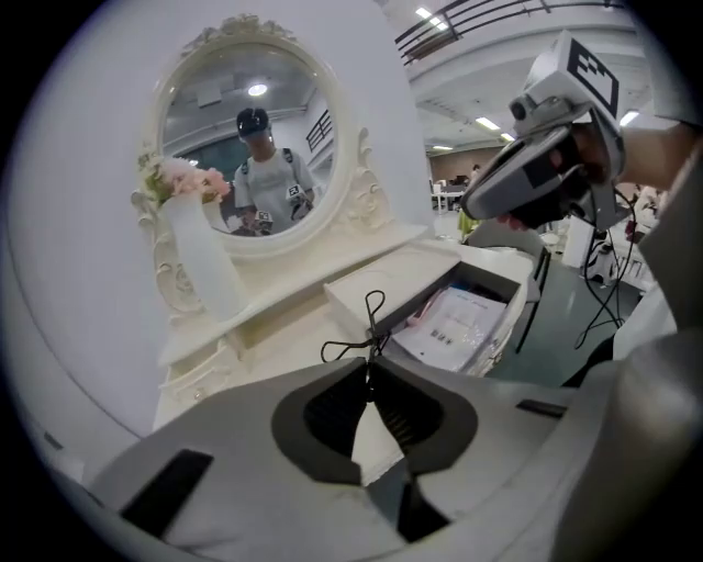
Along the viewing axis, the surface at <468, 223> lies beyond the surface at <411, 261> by 80.8 inches.
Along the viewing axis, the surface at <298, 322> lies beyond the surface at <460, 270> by 2.3 inches.
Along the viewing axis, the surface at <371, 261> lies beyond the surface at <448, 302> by 5.0 inches.
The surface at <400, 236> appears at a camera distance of 17.4 inches.
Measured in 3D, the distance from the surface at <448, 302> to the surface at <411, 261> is 4.3 inches.
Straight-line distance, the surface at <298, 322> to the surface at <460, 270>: 14.4 inches.
